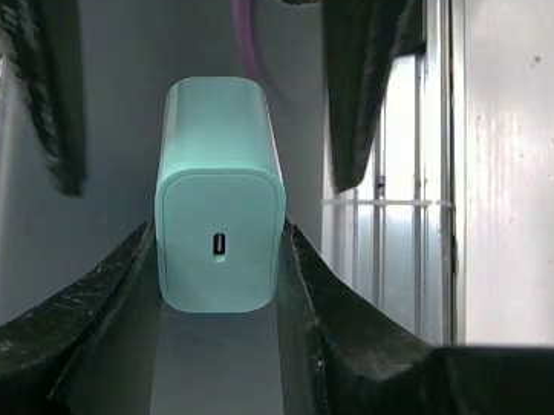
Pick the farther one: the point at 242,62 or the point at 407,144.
the point at 242,62

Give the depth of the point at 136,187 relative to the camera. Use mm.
roughly 549 mm

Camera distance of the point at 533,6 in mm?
roughly 392 mm

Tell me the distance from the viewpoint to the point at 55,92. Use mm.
roughly 114 mm

